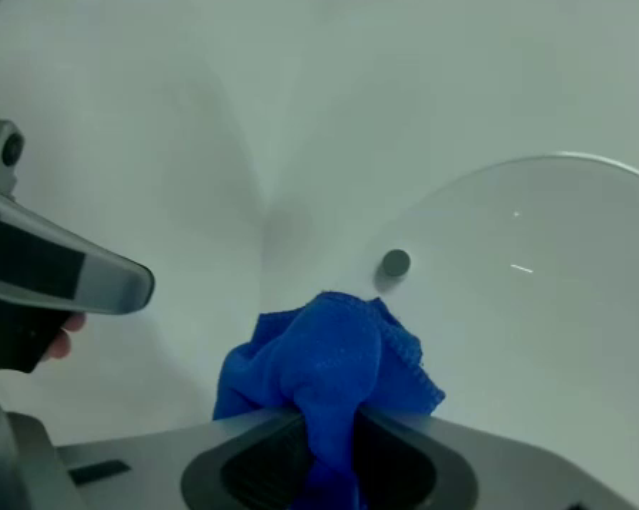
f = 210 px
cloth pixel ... (328, 363)
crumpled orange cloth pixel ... not in frame
